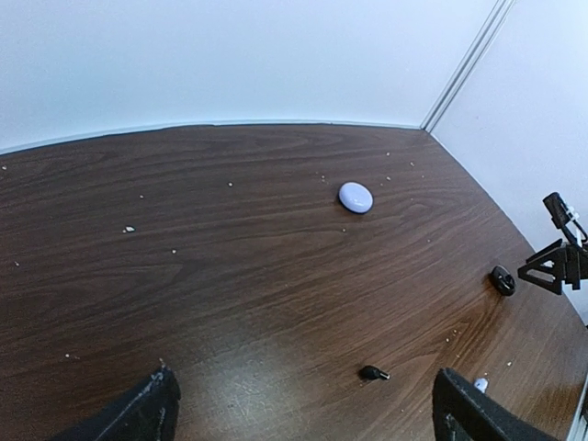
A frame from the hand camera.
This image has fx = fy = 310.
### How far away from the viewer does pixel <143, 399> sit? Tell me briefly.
Looks like 7 centimetres.

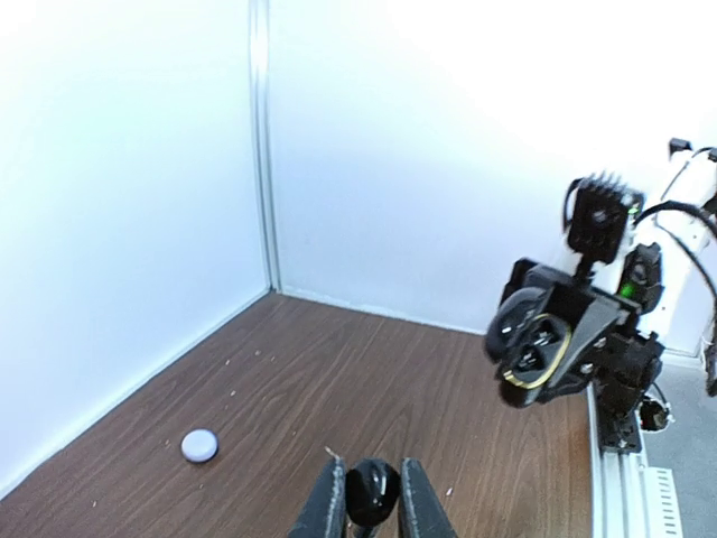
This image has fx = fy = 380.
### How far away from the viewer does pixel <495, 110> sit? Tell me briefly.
Looks like 60 centimetres.

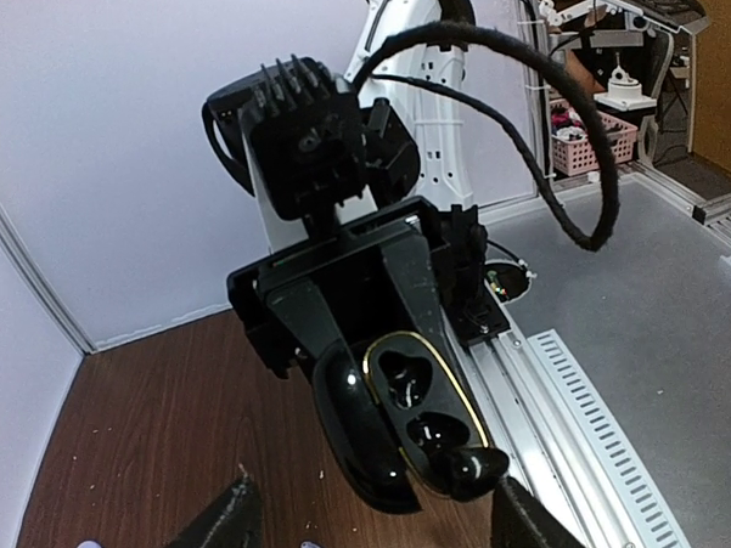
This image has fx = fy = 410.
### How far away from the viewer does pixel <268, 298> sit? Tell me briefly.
Looks like 16 centimetres.

